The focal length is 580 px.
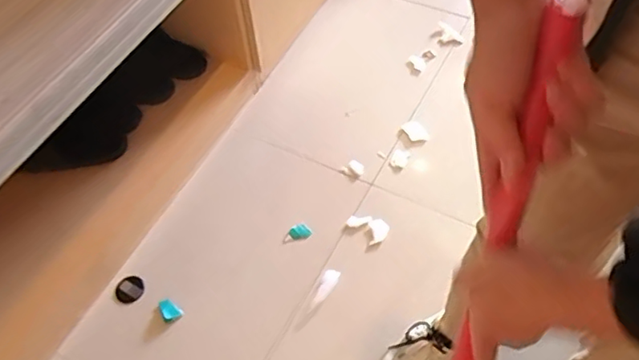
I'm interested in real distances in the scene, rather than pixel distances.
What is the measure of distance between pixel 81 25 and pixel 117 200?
0.400m

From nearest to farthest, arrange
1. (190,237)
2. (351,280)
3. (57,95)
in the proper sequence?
1. (57,95)
2. (351,280)
3. (190,237)

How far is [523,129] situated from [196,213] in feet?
3.303

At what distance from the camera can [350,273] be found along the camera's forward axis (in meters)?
1.141

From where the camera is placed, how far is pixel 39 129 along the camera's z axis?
0.853 metres

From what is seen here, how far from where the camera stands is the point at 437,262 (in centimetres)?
114.7

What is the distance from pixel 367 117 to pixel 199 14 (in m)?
0.469

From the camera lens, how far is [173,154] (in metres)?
1.268

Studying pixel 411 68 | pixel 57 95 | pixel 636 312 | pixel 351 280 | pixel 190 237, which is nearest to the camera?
pixel 636 312

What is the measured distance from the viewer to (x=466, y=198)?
126.0 centimetres

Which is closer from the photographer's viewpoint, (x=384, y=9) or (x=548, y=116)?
(x=548, y=116)

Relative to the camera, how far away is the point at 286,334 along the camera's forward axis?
3.488ft

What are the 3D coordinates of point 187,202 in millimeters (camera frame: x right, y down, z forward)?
(-292, 51, 1283)

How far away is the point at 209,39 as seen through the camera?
145.1 centimetres

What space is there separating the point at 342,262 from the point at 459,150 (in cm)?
37.7

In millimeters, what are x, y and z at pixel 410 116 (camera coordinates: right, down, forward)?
(218, -152, 1383)

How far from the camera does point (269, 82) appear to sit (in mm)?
1434

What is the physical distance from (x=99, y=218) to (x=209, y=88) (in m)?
0.389

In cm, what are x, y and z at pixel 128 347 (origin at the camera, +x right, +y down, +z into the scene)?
(-36.6, 32.1, 111.2)

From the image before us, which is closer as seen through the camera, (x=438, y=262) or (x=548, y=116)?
(x=548, y=116)

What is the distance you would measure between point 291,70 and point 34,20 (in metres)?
0.662

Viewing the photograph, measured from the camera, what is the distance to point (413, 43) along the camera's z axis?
4.948ft

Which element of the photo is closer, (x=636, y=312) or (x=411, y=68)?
(x=636, y=312)
